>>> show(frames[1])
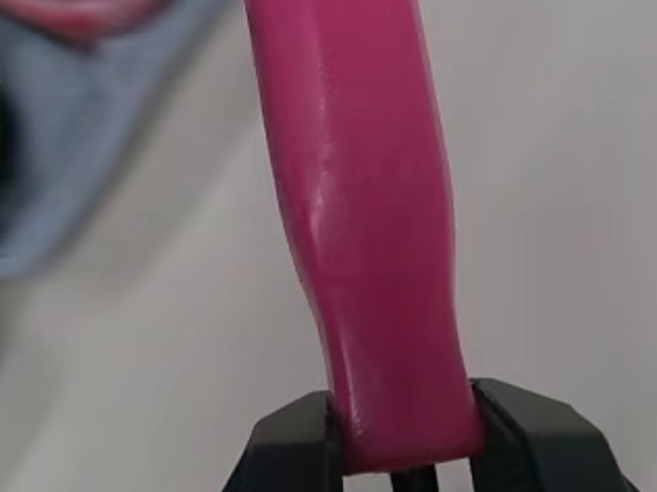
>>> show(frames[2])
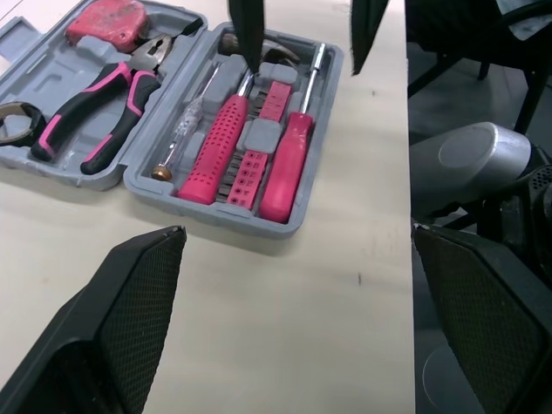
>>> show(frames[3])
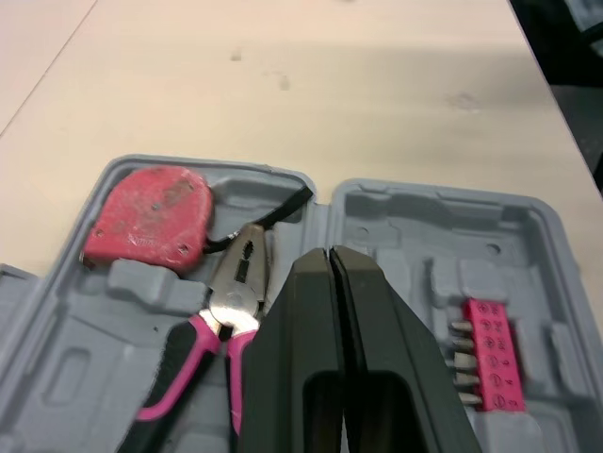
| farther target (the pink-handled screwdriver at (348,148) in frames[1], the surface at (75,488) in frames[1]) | the surface at (75,488) in frames[1] |
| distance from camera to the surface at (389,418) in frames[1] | 8.7 cm |
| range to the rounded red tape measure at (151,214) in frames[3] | 18.9 cm |
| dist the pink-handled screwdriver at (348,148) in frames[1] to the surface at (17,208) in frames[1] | 11.3 cm |
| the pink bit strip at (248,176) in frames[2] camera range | 23.1 cm |
